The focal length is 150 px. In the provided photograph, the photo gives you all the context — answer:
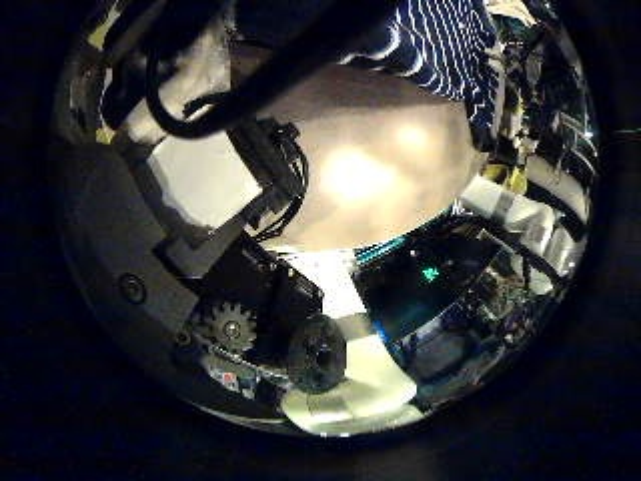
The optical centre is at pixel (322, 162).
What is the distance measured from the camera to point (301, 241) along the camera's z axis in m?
0.165

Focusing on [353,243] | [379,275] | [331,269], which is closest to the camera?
[353,243]

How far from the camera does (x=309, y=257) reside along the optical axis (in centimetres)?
24.1

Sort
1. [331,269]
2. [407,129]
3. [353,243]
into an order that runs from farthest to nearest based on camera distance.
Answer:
[331,269] → [353,243] → [407,129]

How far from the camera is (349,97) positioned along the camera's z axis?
5.05 inches

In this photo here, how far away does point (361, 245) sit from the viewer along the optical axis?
7.66 inches

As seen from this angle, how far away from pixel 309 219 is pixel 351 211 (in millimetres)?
49

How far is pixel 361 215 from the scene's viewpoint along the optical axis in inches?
6.87

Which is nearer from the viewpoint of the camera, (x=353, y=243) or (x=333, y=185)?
(x=333, y=185)

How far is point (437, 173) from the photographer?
193 millimetres

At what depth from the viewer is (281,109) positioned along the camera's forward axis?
0.118 m

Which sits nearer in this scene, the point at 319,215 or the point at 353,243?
the point at 319,215

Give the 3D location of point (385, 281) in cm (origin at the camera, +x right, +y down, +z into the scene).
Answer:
(16.8, 32.0, 31.9)

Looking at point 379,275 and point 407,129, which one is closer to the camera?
point 407,129

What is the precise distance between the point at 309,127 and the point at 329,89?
37mm

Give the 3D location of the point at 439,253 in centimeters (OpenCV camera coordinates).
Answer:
(31.1, 24.3, 29.7)

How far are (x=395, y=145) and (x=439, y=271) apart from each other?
357mm

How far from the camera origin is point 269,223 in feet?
0.481

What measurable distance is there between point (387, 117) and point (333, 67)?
72 millimetres

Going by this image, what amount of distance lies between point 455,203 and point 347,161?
0.419 m

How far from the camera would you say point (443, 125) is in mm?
169

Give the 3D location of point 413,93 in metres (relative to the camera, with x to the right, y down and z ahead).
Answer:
(0.101, -0.077, 0.143)

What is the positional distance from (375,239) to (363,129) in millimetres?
159
